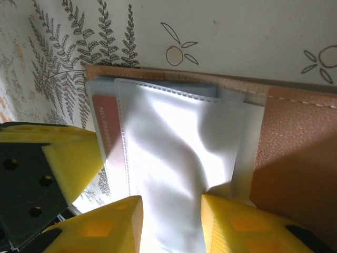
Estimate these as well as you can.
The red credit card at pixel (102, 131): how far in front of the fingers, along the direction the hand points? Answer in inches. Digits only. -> 1.1
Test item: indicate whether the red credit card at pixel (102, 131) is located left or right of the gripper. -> left
